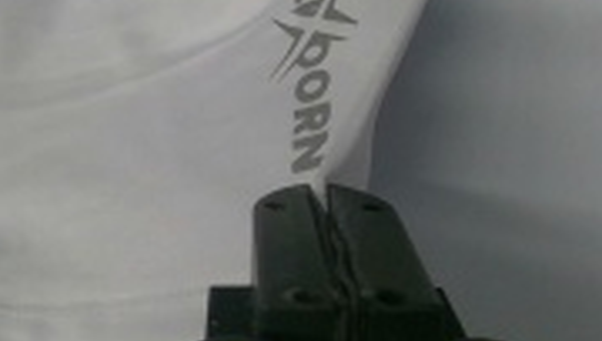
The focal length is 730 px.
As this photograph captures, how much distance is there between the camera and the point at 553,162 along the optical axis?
0.458 ft

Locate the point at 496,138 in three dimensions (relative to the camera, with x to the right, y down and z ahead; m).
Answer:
(0.038, -0.006, 0.146)

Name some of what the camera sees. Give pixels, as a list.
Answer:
- grey logo (312, 55)

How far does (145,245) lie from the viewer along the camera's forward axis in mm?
169

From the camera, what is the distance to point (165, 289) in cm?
16.2

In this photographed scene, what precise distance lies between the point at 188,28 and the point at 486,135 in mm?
86

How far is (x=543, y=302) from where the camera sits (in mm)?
131

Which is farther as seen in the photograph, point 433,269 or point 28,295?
point 28,295

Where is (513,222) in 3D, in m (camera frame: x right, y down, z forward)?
(0.039, 0.010, 0.138)

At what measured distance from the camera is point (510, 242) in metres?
0.14

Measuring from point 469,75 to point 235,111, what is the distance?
0.178 ft

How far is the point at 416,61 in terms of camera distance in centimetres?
15.9

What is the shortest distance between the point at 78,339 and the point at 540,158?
10.5 centimetres

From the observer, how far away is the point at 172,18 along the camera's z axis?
0.20 metres

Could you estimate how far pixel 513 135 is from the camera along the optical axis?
0.475 ft

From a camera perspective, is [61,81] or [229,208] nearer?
[229,208]

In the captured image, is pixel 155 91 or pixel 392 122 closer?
pixel 392 122

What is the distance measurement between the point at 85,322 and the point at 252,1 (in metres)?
0.09
